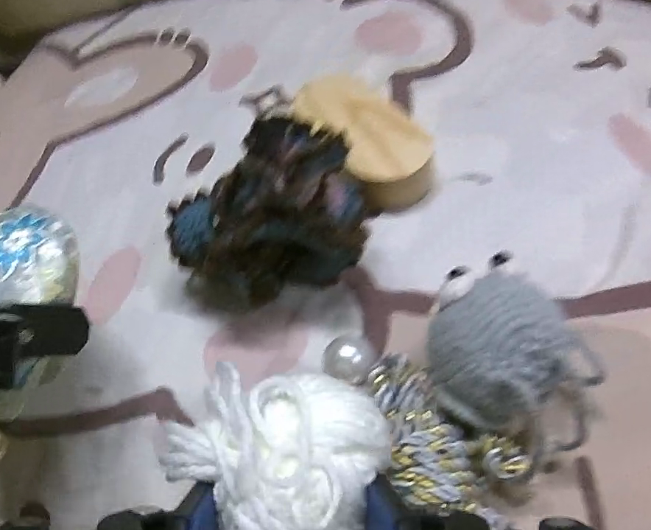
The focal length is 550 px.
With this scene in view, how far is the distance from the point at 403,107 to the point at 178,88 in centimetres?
15.6

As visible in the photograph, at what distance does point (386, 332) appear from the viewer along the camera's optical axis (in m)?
0.23

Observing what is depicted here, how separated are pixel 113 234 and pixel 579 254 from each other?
247mm

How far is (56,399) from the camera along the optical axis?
9.74 inches

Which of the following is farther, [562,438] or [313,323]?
[313,323]

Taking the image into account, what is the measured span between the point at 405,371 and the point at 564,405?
0.233 feet

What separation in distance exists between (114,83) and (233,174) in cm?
23.0

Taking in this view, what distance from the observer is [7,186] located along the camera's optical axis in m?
0.35

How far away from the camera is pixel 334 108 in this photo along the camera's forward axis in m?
0.28

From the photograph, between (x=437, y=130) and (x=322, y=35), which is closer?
(x=437, y=130)

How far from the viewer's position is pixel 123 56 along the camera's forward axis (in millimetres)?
399

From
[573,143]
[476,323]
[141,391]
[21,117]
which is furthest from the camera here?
[21,117]

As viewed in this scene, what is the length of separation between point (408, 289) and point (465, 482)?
3.82 inches

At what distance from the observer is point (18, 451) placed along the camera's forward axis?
23.6 centimetres

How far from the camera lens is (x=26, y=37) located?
0.49 m

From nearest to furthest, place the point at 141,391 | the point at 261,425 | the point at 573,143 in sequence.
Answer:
1. the point at 261,425
2. the point at 141,391
3. the point at 573,143

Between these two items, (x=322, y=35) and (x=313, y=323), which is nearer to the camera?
(x=313, y=323)

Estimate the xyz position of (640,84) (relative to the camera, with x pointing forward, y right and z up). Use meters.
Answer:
(0.291, 0.196, 0.120)

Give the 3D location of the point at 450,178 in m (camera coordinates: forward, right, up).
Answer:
(0.273, 0.063, 0.045)

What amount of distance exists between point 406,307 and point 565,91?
0.17 metres

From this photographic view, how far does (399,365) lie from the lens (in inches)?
7.64

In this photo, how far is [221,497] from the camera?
4.64 inches

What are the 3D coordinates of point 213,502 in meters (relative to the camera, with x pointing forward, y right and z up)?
(0.116, -0.026, -0.054)
